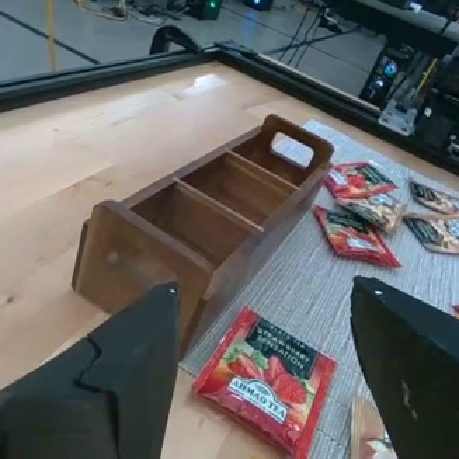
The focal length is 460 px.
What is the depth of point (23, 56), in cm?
260.6
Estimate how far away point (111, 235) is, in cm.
24.2
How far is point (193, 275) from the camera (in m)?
0.229
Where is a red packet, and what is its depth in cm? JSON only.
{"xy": [267, 374], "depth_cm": 25.0}
